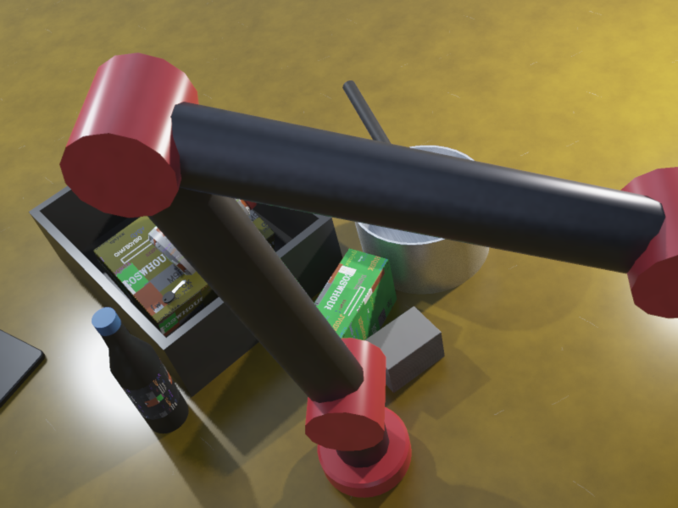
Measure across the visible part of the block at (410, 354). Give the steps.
Real span ≈ 8.0 cm
Opposite edges: (388, 324), (423, 371)
Apparent span = sqrt((423 - 388)^2 + (371 - 324)^2) = 59 px
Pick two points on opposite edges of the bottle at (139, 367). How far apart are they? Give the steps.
Real span ≈ 5.7 cm
Opposite edges: (118, 382), (157, 356)
Apparent span = sqrt((157 - 118)^2 + (382 - 356)^2) = 47 px
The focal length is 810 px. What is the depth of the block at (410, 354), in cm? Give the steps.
Depth = focal length * real span / apparent span = 810 * 8.0 / 59 = 109.8 cm
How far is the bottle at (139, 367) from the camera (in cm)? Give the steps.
Depth = focal length * real span / apparent span = 810 * 5.7 / 47 = 98.2 cm
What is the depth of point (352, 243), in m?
1.285
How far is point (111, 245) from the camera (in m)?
1.216
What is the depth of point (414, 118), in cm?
145.6
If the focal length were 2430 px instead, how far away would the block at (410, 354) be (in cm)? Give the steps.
Depth = focal length * real span / apparent span = 2430 * 8.0 / 59 = 329.5 cm
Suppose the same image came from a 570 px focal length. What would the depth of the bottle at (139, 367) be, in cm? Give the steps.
Depth = focal length * real span / apparent span = 570 * 5.7 / 47 = 69.1 cm
